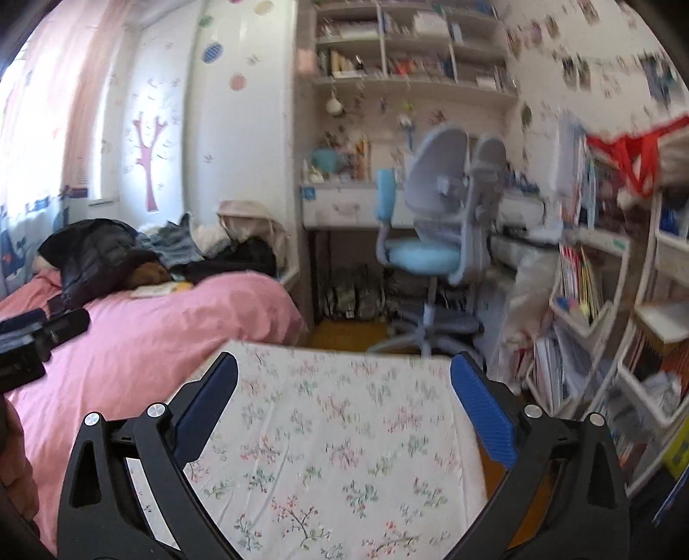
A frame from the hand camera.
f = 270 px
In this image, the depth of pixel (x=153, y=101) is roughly 100.7 centimetres.
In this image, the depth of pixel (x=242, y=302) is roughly 69.8 centimetres.
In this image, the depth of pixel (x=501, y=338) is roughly 84.5 centimetres.
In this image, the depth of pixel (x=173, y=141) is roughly 108.9 centimetres.
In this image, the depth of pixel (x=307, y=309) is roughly 137.9 centimetres.
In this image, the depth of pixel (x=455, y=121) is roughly 137.7 centimetres.
